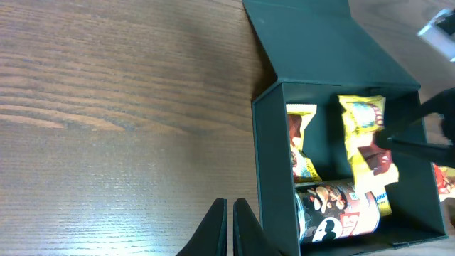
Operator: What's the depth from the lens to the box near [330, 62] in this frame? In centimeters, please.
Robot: Around 28.2 cm
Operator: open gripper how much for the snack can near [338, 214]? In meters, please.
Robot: Around 0.061 m
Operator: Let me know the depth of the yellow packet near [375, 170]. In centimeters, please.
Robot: Around 24.3 cm
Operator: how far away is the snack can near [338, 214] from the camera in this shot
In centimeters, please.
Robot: Around 23.8 cm
